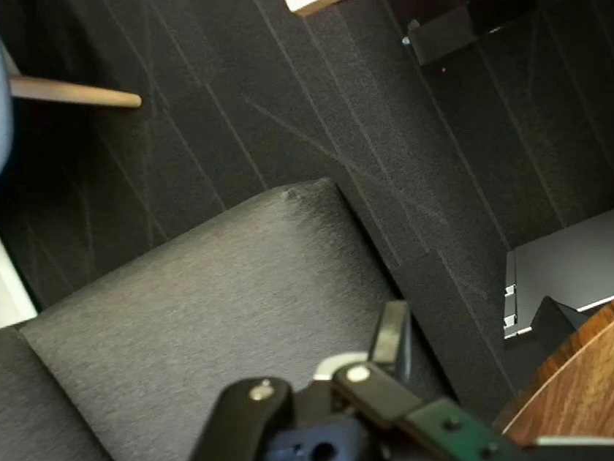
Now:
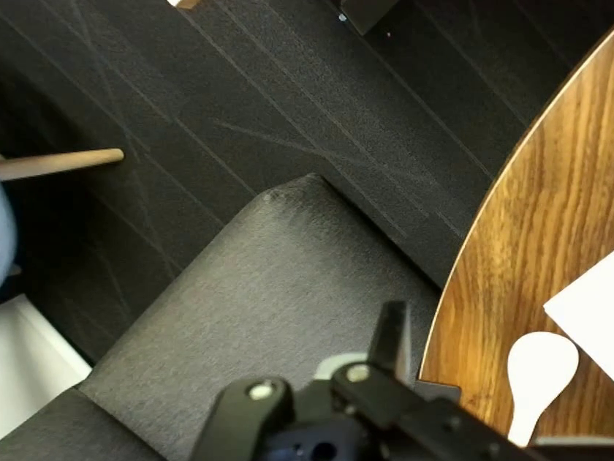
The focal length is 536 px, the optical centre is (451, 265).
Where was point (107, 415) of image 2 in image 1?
[42, 366]
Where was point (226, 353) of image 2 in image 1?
[193, 338]
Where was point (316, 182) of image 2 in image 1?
[331, 190]
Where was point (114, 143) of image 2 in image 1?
[135, 89]
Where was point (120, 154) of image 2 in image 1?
[137, 101]
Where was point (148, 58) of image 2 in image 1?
[197, 19]
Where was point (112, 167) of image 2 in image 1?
[125, 112]
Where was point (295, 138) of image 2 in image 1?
[321, 139]
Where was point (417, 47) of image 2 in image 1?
[466, 90]
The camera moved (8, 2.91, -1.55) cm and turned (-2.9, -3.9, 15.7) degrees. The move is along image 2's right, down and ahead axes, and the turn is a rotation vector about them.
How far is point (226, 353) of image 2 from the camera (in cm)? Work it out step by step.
Match in image 1: (193, 338)
Lens distortion: small
Corrected for the turn = (193, 338) rotated by (2.9, 3.9, -15.7) degrees = (262, 369)
Shift in x = 262 − 226 = 36 px
Pixels from centre = 262 − 451 = -189 px
Depth = (focal length × move right − pixels from centre × move ahead) ÷ shift = (536 × 8 − (-189) × (-1.55)) ÷ 36 = (4288 − 292.95) ÷ 36 = 3995.05 ÷ 36 = 111.0 cm
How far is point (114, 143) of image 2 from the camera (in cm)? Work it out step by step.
Match in image 1: (135, 89)
Lens distortion: small
Corrected for the turn = (135, 89) rotated by (2.9, 3.9, -15.7) degrees = (140, 152)
Shift in x = 140 − 114 = 26 px
Pixels from centre = 140 − 451 = -311 px
Depth = (focal length × move right − pixels from centre × move ahead) ÷ shift = (536 × 8 − (-311) × (-1.55)) ÷ 26 = (4288 − 482.05) ÷ 26 = 3805.95 ÷ 26 = 146.4 cm
